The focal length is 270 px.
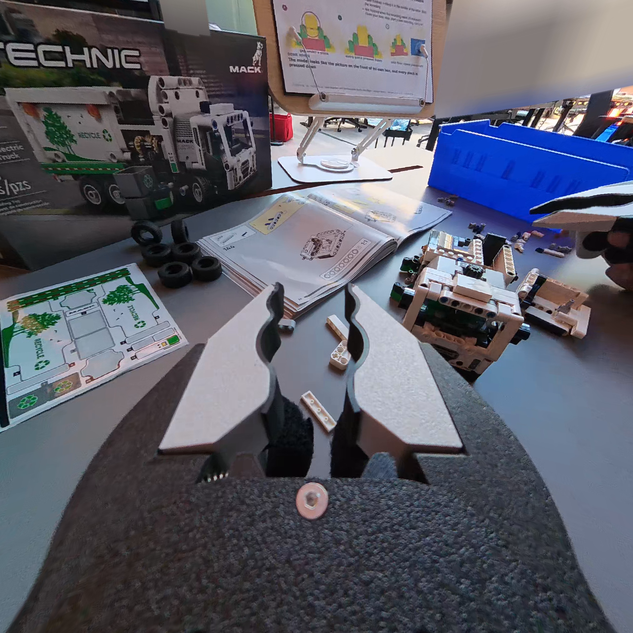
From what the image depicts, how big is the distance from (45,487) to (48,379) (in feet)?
0.26

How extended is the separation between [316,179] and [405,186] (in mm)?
182

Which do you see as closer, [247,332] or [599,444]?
[247,332]

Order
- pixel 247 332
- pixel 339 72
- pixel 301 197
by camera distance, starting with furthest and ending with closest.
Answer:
pixel 339 72 → pixel 301 197 → pixel 247 332

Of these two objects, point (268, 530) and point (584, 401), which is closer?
point (268, 530)

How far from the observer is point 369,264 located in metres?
0.31

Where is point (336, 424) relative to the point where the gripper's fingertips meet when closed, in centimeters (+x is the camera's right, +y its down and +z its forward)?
(1.4, 8.9, 3.0)

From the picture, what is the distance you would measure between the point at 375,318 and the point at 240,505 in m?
0.08

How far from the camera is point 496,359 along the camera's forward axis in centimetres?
19.7

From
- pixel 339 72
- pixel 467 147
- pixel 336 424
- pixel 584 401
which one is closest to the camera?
pixel 336 424

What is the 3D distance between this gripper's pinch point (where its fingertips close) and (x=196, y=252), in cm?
20.4

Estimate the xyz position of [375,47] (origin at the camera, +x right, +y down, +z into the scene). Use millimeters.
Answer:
(95, -432, 428)

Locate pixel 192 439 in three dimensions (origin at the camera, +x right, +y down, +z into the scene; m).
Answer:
(-0.030, 0.030, 0.064)

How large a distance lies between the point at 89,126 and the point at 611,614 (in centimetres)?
50.3

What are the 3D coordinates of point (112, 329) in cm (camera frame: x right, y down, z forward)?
(-17.4, 1.1, 22.7)

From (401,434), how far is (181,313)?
0.773 feet

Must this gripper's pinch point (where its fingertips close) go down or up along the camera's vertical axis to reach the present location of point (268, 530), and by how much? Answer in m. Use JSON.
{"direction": "down", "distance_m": 0.051}

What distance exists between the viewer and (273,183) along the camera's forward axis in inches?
19.60

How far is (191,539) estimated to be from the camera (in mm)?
45

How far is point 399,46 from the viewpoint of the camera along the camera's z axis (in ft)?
1.45

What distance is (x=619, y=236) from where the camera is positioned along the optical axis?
26.9 cm

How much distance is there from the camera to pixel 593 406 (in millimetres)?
208

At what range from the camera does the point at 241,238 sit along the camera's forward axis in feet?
1.12

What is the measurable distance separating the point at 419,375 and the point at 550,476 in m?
0.17

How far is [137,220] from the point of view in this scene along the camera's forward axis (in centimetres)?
32.7

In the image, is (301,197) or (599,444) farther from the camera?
(301,197)

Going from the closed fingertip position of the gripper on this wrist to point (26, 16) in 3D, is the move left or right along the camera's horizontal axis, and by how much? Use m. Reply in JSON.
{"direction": "left", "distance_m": 0.220}
